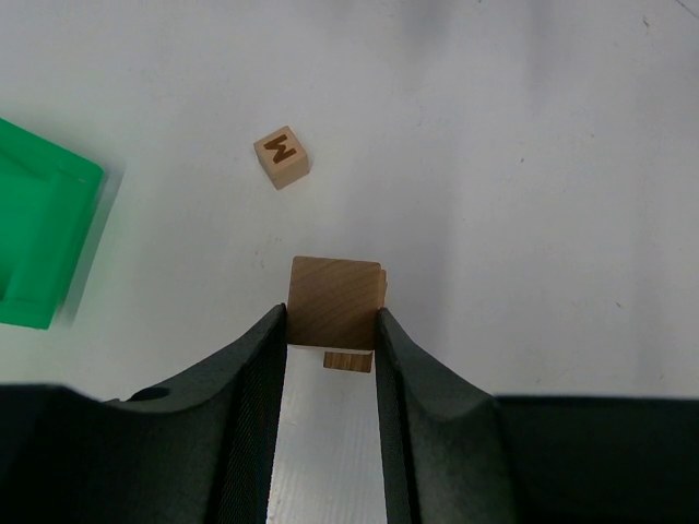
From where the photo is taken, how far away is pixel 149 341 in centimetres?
30.5

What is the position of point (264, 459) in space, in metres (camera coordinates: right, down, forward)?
(-0.021, 0.049, 0.108)

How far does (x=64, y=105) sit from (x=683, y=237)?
514mm

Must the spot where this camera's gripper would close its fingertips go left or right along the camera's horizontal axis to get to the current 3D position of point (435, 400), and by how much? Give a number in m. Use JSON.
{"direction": "right", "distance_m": 0.021}

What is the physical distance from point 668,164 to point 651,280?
0.105 m

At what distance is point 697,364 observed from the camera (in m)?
0.316

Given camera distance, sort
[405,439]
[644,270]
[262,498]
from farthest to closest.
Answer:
[644,270] → [262,498] → [405,439]

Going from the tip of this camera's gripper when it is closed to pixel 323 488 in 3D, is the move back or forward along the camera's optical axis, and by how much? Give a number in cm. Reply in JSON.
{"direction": "forward", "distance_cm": 13.7}

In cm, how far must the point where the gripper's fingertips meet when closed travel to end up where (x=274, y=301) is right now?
17.3

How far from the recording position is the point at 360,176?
0.342 m

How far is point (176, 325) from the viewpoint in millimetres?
308

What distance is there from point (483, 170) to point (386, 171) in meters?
0.080

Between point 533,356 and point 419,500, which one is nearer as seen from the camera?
point 419,500

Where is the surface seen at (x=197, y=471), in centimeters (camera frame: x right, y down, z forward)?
(-2.2, 3.0, 6.2)

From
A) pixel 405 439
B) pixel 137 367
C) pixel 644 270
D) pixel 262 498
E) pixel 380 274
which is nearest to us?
pixel 405 439

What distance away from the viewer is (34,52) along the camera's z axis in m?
0.357

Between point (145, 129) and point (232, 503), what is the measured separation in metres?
0.339

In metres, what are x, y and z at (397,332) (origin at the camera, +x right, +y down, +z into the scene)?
(0.013, 0.019, 0.118)

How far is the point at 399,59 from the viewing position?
370 millimetres

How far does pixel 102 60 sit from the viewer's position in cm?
35.8

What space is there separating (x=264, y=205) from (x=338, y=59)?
0.483ft

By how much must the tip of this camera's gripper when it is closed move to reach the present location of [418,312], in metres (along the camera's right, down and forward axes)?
(0.059, 0.018, 0.168)

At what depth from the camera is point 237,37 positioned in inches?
14.53

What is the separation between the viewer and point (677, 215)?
0.345 meters

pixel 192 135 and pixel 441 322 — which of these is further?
pixel 192 135

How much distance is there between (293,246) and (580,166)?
0.806ft

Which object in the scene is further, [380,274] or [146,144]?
[146,144]
